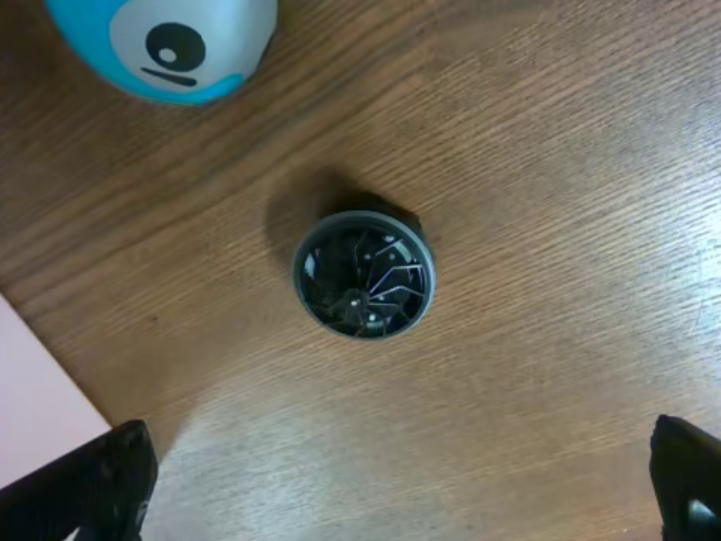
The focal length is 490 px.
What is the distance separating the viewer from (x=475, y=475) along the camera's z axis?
242 mm

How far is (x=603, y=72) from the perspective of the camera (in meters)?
0.155

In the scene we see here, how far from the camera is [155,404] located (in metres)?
0.257

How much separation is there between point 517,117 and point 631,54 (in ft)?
0.131

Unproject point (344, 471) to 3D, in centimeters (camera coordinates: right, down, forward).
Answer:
(-0.8, 10.5, 25.5)

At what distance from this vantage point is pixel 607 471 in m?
0.226

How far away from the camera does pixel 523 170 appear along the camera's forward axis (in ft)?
0.570

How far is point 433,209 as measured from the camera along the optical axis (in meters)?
0.186

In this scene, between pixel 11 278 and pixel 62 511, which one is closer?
pixel 62 511

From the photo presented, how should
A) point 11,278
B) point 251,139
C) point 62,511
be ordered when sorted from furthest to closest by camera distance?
point 11,278, point 251,139, point 62,511

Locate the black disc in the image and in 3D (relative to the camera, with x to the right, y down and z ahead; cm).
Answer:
(362, 277), at (0.1, 0.2, 17.4)

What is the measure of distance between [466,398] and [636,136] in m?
0.130

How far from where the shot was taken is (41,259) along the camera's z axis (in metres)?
0.229

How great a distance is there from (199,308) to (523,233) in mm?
145

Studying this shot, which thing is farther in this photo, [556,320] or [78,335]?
[78,335]

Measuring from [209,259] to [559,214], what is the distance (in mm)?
144

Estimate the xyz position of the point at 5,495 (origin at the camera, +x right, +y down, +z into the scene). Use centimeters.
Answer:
(-5.0, 3.2, 7.2)

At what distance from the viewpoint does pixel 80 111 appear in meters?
0.194
